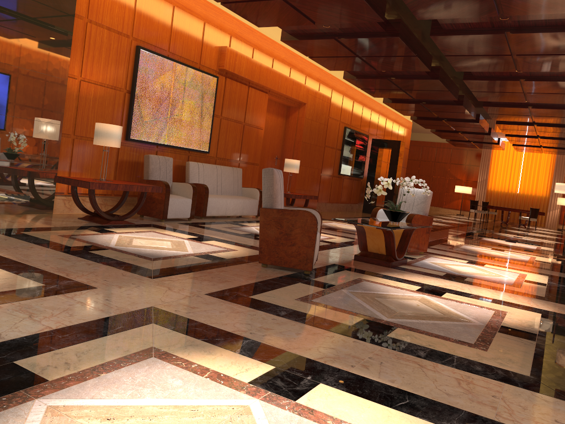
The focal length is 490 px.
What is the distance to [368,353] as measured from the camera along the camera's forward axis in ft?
8.77

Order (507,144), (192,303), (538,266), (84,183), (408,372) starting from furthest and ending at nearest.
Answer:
(507,144), (538,266), (84,183), (192,303), (408,372)

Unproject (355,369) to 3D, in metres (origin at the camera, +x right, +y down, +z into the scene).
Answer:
(0.36, 0.88, 2.43)

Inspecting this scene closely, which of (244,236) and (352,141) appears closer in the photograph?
(244,236)

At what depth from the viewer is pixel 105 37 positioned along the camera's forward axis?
6.96 meters

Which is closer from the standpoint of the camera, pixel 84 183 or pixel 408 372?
pixel 408 372

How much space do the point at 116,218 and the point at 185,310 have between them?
370 cm

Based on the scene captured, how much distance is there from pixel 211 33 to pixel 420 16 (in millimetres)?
3929

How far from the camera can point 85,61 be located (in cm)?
673

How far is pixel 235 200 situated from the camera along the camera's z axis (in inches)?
351

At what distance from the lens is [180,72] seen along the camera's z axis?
8.28 metres

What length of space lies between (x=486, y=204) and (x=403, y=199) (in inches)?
643

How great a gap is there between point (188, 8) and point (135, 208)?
380 centimetres

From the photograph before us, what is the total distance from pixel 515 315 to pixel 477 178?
2305cm

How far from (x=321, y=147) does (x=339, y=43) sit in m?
4.92

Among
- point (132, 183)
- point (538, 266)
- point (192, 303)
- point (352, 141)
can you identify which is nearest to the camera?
point (192, 303)

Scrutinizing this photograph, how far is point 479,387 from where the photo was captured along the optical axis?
94.3 inches

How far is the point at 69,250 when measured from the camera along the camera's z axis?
4.34 m

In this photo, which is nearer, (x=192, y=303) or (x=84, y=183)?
(x=192, y=303)

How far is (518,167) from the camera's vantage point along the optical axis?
24.5 m

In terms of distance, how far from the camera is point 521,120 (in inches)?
538

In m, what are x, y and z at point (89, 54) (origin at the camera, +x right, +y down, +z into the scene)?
(-2.67, -1.90, 6.77)

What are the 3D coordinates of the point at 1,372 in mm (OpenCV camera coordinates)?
(-1104, 706, 1919)
